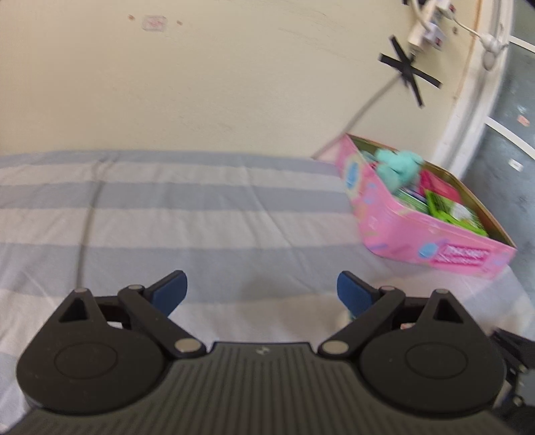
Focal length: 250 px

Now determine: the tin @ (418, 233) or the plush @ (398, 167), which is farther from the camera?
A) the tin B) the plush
B
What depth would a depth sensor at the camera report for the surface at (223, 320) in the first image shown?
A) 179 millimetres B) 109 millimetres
A
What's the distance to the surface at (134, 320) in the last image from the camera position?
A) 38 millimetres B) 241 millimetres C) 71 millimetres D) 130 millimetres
C
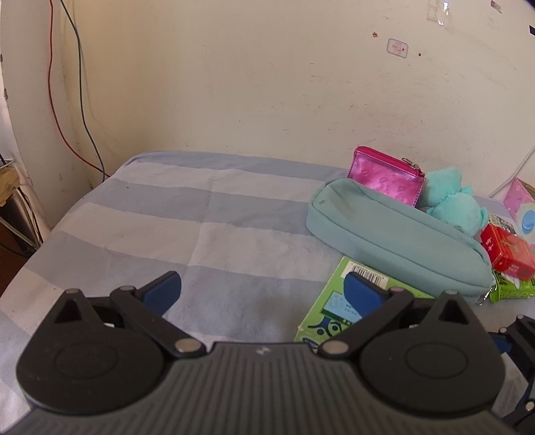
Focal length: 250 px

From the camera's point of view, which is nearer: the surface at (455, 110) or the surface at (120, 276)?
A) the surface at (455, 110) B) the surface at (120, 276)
B
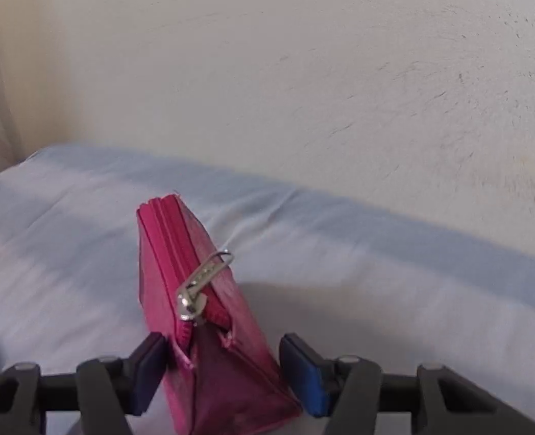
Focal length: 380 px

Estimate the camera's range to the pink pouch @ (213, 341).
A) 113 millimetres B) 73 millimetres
A
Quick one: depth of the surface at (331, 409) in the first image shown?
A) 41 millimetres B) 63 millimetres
A
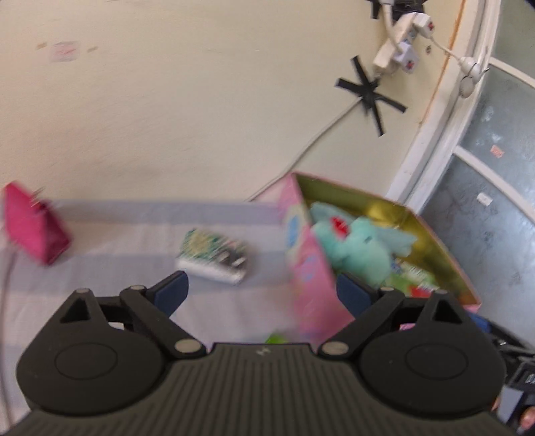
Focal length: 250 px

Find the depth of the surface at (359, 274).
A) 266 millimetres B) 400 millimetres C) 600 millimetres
A
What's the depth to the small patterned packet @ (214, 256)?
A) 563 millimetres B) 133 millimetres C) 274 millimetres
C
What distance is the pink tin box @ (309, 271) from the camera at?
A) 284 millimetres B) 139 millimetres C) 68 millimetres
A
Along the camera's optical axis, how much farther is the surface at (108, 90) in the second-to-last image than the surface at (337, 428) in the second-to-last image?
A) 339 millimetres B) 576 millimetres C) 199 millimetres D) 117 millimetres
A
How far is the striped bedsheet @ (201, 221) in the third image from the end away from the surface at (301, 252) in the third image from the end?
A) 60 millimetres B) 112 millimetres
B
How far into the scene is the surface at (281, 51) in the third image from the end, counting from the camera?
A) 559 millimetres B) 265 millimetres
B
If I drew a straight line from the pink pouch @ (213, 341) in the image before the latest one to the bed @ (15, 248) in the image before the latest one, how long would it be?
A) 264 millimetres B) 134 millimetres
A
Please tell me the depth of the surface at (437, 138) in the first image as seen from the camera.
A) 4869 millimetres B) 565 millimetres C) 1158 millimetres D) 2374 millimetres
B
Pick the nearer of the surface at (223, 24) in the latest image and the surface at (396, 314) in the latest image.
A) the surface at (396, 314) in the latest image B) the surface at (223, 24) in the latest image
A
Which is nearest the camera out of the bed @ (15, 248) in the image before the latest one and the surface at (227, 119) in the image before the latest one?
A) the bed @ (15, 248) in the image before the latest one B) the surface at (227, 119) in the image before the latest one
A
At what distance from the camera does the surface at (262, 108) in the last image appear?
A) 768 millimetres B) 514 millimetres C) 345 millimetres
C
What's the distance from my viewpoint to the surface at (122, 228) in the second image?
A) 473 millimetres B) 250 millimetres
B
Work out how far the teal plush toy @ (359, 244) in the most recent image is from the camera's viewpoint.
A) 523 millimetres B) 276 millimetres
B
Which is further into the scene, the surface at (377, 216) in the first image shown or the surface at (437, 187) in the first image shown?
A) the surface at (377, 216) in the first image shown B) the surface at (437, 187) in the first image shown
B
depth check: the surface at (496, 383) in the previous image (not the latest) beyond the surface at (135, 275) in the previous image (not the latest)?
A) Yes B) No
B
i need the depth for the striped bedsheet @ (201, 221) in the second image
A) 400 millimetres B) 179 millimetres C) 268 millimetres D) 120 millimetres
C
